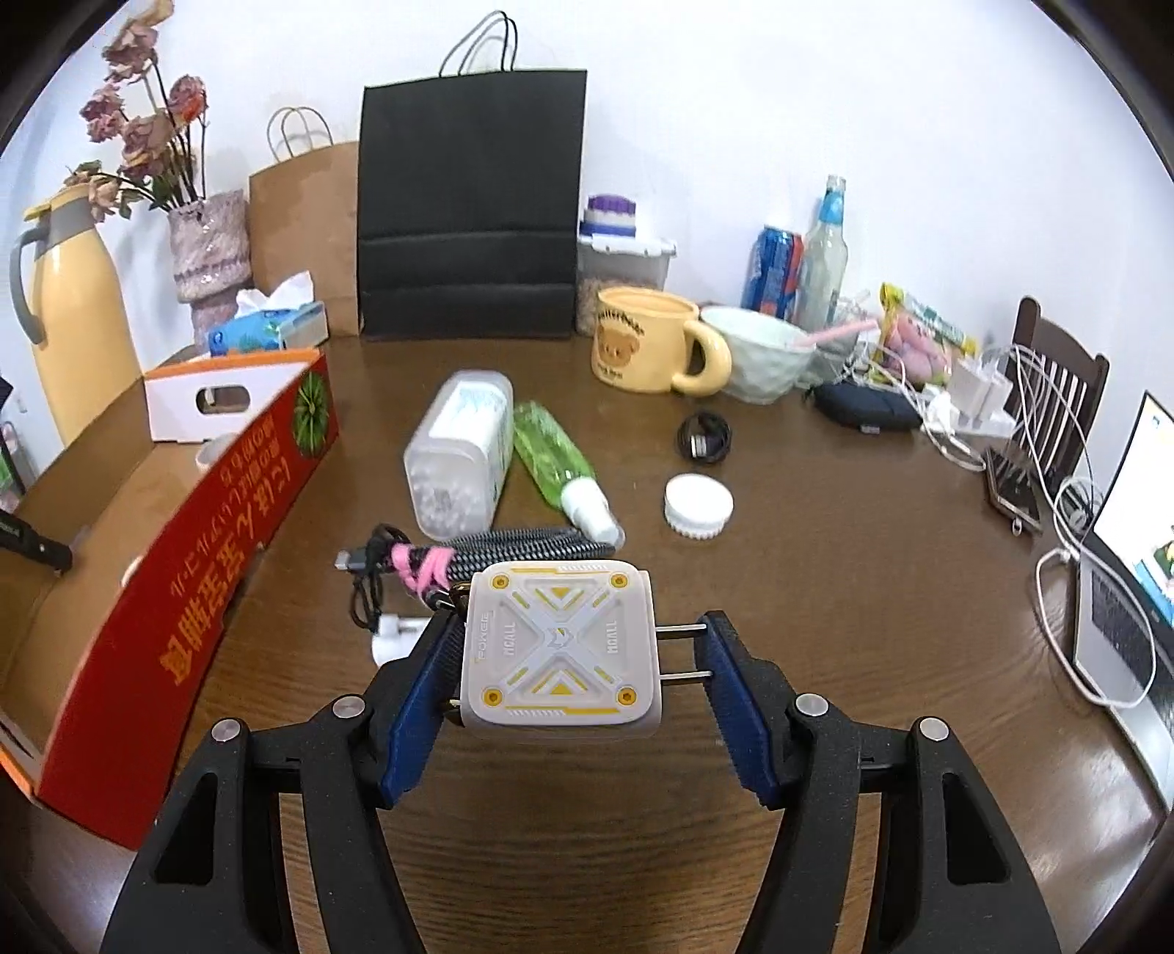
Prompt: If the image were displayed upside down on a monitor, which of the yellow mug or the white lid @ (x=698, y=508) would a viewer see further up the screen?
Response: The white lid

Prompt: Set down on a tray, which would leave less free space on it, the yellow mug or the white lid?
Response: The yellow mug

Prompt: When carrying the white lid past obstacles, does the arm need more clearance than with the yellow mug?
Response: No

